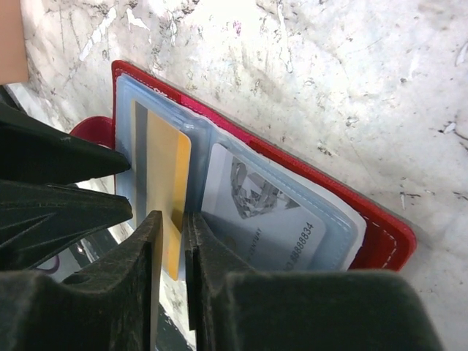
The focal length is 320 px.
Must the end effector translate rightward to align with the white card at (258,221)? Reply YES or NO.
YES

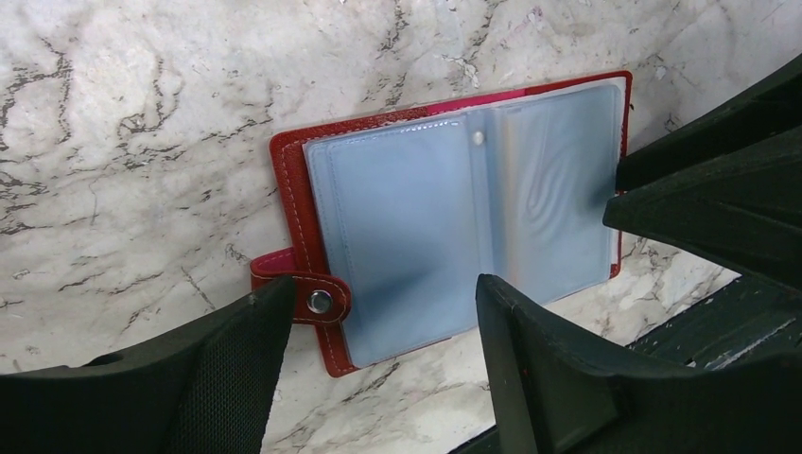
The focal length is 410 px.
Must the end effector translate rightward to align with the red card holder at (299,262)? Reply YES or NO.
NO

